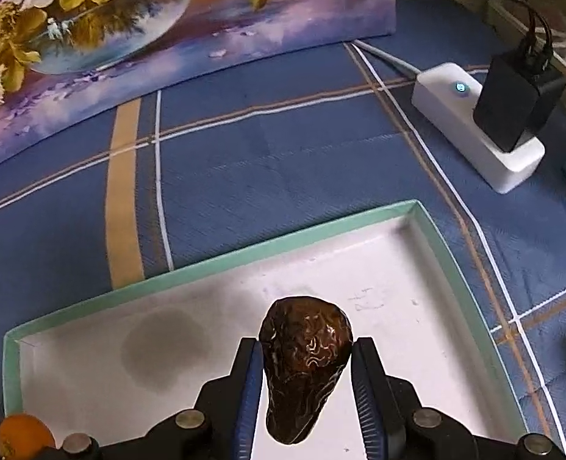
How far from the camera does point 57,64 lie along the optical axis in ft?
0.94

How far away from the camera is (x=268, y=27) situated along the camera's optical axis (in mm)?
319

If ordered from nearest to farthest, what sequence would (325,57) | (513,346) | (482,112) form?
(513,346) < (482,112) < (325,57)

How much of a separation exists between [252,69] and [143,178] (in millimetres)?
149

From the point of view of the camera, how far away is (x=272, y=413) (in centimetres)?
12.1

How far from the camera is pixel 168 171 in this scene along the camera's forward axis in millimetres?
277

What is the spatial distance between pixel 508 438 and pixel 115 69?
0.42 metres

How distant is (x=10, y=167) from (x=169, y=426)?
15.31 inches

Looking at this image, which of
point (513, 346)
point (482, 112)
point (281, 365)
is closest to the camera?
point (281, 365)

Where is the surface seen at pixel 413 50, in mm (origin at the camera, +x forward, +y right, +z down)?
(333, 130, -184)

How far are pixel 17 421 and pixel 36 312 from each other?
0.371 feet

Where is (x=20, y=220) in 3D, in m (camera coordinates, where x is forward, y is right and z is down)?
(0.282, -0.241, -0.012)

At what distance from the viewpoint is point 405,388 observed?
8.4cm

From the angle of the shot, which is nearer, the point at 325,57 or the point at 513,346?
the point at 513,346

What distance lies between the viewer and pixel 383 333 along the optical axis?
0.669 feet

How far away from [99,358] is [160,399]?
53 mm

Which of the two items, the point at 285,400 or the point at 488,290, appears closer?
the point at 285,400

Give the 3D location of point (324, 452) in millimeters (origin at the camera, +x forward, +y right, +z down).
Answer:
(175, 21, 119)

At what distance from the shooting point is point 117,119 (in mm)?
326

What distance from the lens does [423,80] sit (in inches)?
10.63

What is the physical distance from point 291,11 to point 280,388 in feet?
1.06

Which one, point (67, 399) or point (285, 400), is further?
point (67, 399)

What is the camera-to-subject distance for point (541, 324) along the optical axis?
19.1 centimetres
